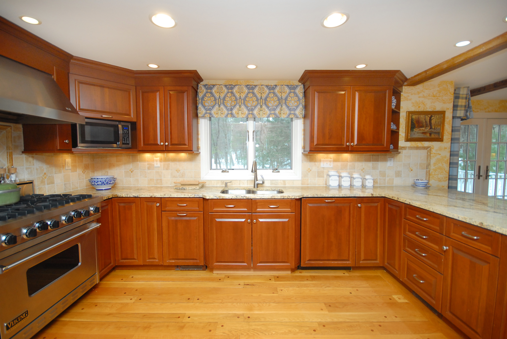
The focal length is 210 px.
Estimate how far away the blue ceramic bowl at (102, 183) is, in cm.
261.7
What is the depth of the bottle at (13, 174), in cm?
190.0
